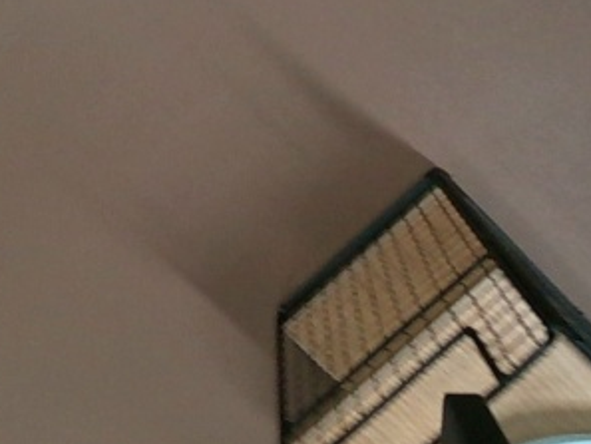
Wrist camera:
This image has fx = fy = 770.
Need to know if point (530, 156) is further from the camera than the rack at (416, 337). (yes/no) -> Yes
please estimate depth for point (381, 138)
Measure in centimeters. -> It's about 53.5 cm away.
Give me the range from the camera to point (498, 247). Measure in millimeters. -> Approximately 402 mm.
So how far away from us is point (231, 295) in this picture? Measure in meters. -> 0.570 m from the camera.
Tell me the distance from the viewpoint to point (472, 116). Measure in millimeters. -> Looks like 531 mm.
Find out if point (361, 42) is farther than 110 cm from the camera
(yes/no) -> No
